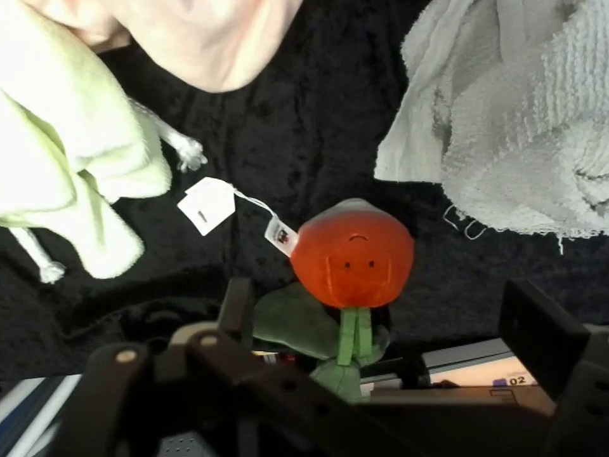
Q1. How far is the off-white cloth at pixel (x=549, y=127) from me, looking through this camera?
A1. Depth: 21.7 cm.

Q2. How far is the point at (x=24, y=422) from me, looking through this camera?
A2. Depth: 96.5 cm.

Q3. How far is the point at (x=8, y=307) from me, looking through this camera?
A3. Depth: 42.7 cm.

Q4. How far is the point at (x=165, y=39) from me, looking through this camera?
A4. Depth: 25.5 cm.

